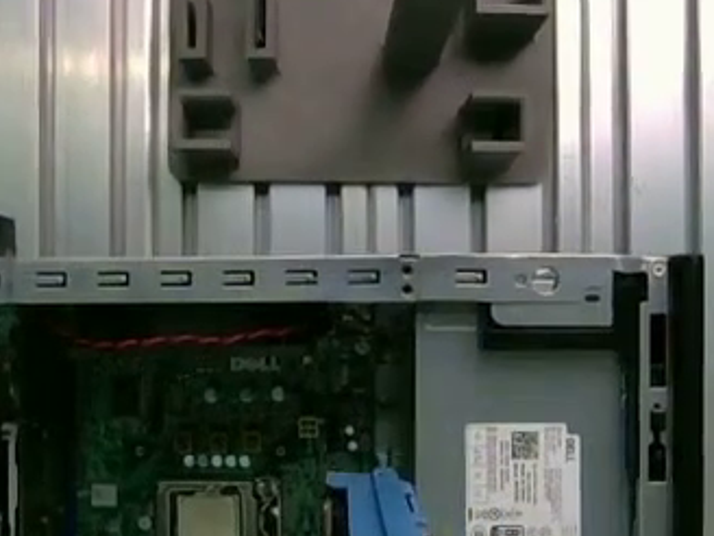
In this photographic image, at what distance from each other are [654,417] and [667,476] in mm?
22

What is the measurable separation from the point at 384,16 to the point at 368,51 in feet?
0.07

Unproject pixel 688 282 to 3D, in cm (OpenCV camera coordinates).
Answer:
(11.7, 0.5, 30.7)

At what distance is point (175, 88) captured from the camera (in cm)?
46.8

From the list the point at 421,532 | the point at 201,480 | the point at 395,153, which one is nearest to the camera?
the point at 421,532

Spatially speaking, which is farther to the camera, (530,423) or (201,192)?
(201,192)

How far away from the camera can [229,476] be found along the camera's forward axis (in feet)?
1.47

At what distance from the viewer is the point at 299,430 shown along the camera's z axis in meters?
0.44

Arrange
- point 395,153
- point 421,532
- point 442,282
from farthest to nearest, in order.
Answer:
point 395,153
point 442,282
point 421,532

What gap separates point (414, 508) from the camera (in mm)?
210

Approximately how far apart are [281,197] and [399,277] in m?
0.18

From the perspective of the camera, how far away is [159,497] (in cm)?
44.3

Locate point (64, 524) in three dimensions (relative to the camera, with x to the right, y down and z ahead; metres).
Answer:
(-0.149, 0.130, 0.425)

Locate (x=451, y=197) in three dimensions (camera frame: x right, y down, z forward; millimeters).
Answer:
(52, -38, 479)

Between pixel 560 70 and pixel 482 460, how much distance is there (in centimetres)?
25.7

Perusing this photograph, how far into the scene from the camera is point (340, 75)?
475 mm

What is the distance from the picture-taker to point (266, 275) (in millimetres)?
303

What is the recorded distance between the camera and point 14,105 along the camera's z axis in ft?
1.56

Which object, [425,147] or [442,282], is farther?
[425,147]

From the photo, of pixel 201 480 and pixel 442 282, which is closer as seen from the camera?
pixel 442 282

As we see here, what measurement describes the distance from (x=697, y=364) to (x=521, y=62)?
0.23m

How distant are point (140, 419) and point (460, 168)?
8.61 inches

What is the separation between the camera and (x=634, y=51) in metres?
0.49
